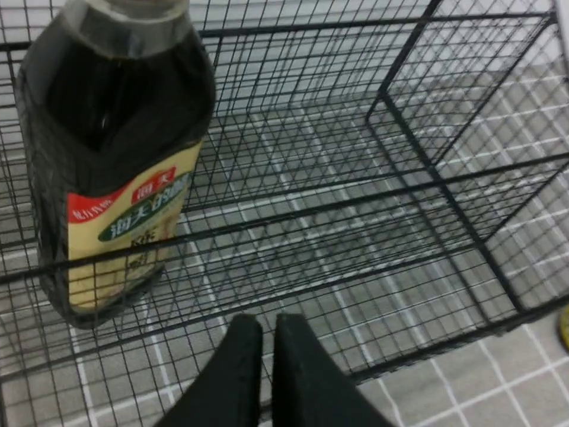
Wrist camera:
Query: Could you figure out which of the spot at x=558, y=242 and the spot at x=197, y=285 is farther away?
Result: the spot at x=558, y=242
Query: Is the spot at x=99, y=177 further away from the camera than the spot at x=244, y=325?
Result: yes
Query: Need depth of the spot at x=199, y=384 from the camera. [inches] Roughly is fine. Spell it out.
Result: three inches
Query: Tell me the distance between the camera and the spot at x=387, y=257. [inches] Roughly is fine. Spell it out.
Result: eighteen inches
Query: What's the z-distance of the spot at x=29, y=312 from the camera? [inches] Roughly is fine. Spell it out.
Result: thirteen inches
Query: Any idea how far the spot at x=197, y=285 is from the spot at x=387, y=257? [inches] Roughly is fine. Spell it out.
Result: seven inches
